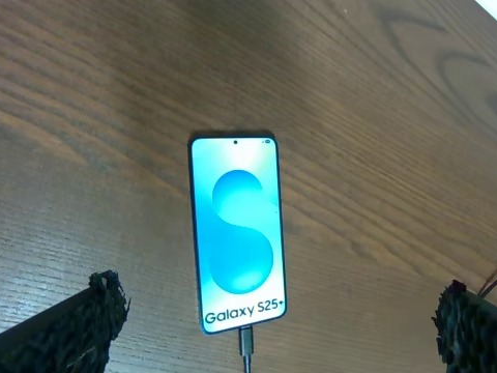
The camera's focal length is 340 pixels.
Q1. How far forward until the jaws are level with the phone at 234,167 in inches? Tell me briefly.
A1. About 7.1 inches, forward only.

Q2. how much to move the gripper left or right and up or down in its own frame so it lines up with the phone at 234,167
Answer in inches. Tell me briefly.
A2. Shift 1.4 inches to the left and 1.3 inches down.

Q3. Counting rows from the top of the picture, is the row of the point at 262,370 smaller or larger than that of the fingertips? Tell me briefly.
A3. The row number is larger for the point at 262,370.

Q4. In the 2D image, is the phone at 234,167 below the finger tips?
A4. No.

